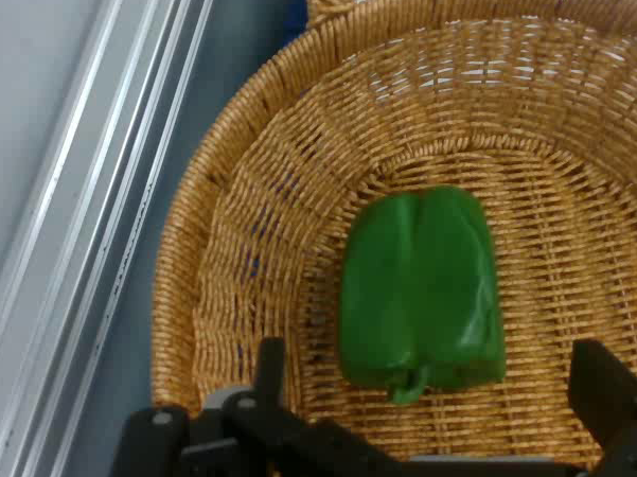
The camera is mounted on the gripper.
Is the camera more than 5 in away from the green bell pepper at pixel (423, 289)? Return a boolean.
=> True
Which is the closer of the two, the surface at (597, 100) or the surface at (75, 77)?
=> surface at (597, 100)
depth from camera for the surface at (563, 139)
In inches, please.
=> 12.3
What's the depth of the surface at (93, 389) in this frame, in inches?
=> 16.8
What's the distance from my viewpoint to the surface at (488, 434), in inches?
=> 10.9
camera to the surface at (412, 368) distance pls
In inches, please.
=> 9.6
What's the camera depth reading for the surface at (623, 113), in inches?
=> 11.5
